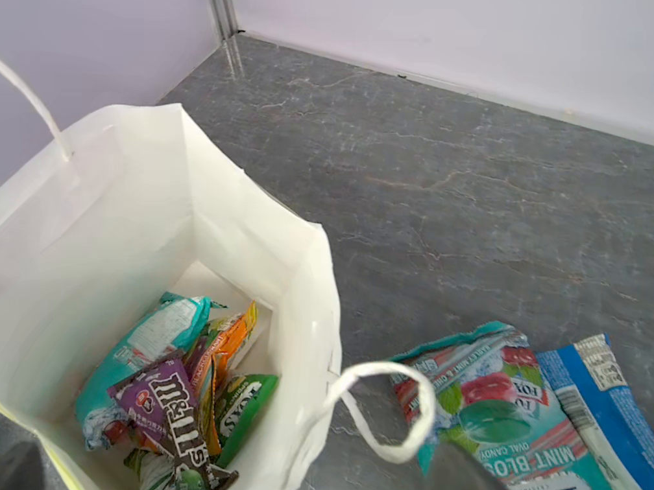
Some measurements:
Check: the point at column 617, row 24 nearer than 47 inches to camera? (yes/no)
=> yes
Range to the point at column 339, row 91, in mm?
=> I'd say 702 millimetres.
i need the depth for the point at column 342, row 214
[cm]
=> The point at column 342, row 214 sits about 56.3 centimetres away.
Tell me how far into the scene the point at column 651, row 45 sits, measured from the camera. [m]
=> About 0.532 metres.
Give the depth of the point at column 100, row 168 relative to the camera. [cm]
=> Roughly 25.8 centimetres.
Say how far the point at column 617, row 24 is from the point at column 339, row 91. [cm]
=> Approximately 33.0 centimetres.
